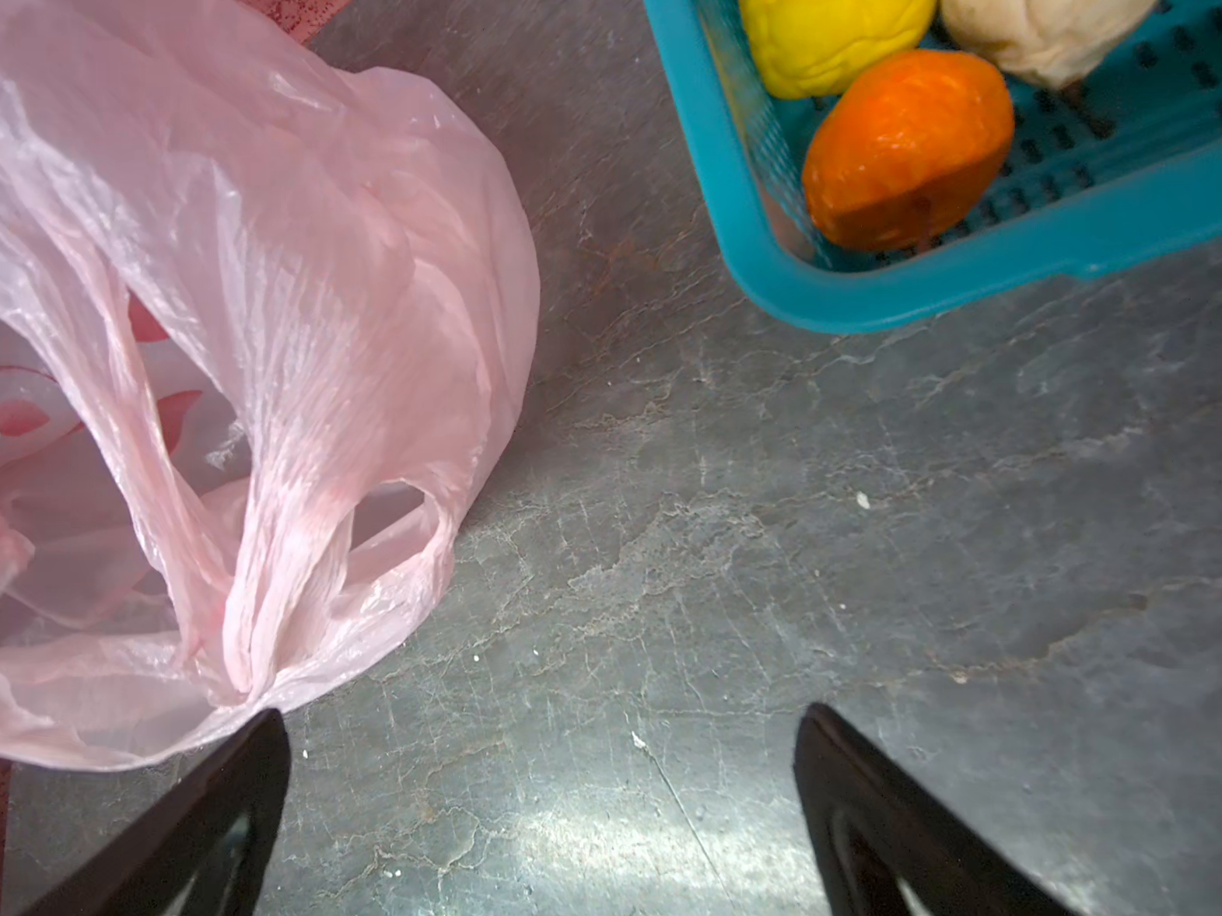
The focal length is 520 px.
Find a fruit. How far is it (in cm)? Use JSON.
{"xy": [909, 148], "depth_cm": 16.5}
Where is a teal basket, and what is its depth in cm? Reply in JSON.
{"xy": [1101, 199], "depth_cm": 10.6}
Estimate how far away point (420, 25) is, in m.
0.380
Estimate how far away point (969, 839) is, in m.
0.062
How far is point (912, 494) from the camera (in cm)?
20.1
